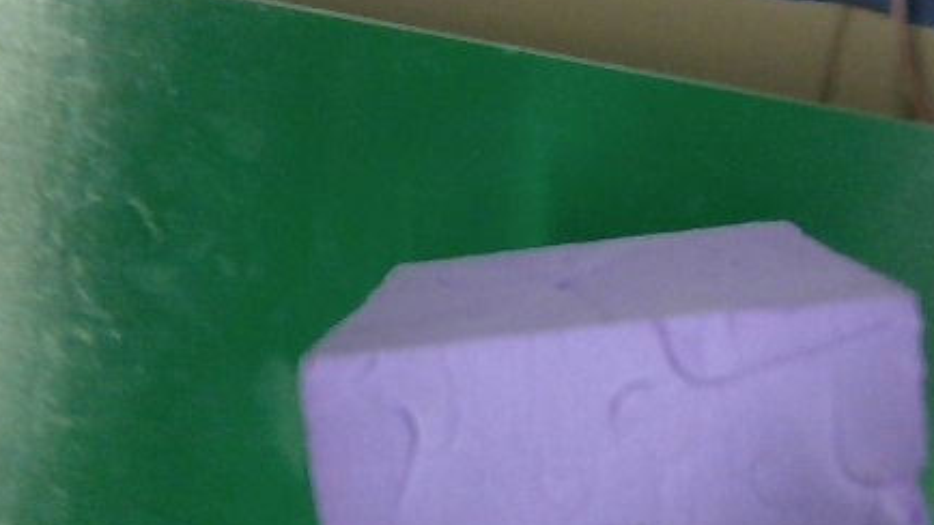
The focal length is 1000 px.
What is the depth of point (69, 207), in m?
0.186
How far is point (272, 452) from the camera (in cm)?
19.5
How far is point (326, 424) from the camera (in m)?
0.100
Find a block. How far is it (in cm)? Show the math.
Pixel: (633, 506)
Opposite edges: (317, 509), (924, 509)
Size in the image = 924 − 317 = 607 px
Physical size ≈ 6.2 cm
Depth = focal length × physical size / size in the image = 1000 × 6.2 / 607 = 10.2 cm
